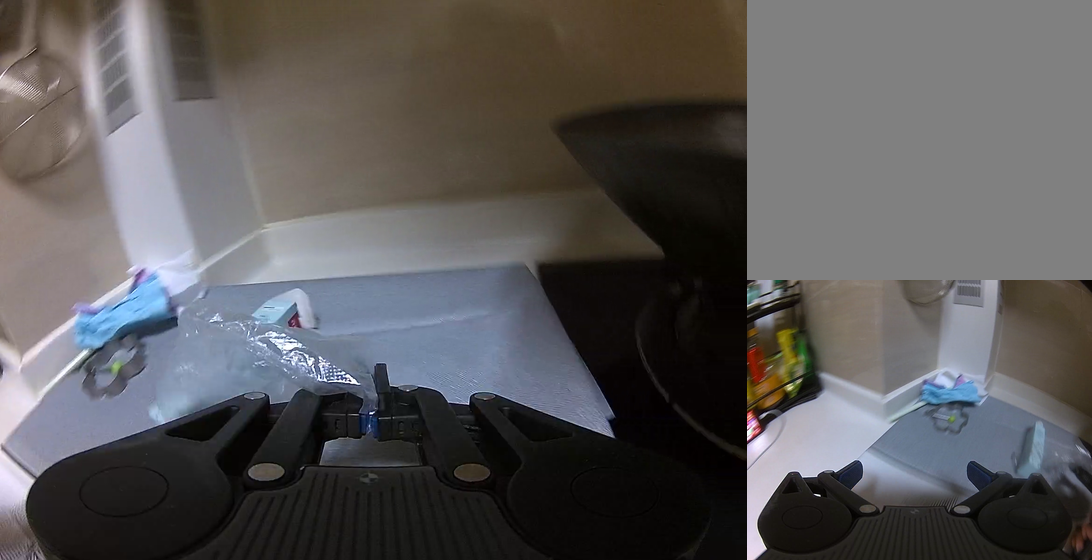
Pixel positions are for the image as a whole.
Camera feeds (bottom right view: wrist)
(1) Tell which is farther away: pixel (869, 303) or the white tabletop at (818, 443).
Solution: The white tabletop at (818, 443) is farther.
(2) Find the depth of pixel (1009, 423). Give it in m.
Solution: Estimated at 0.354 meters.
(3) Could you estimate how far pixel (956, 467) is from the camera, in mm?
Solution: Close to 268 millimeters.
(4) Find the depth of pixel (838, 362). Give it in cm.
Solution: Roughly 35.8 centimeters from the viewpoint.
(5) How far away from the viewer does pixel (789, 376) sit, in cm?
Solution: Its depth is about 35.6 centimeters.
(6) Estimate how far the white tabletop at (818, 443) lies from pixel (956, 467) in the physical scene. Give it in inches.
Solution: 11.4 inches
